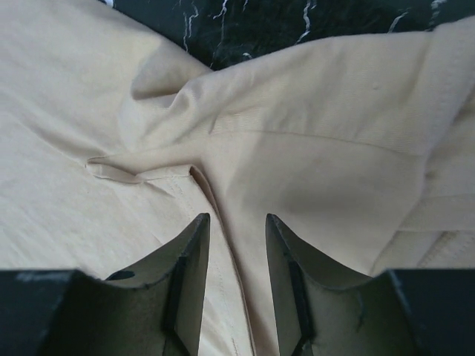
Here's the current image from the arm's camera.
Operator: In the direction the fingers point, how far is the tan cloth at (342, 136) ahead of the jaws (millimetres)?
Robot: 27 mm
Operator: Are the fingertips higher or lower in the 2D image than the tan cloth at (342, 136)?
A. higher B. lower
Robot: B.
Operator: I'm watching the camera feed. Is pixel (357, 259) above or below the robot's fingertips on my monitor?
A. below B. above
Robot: A.
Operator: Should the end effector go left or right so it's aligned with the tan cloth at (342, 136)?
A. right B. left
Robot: A.
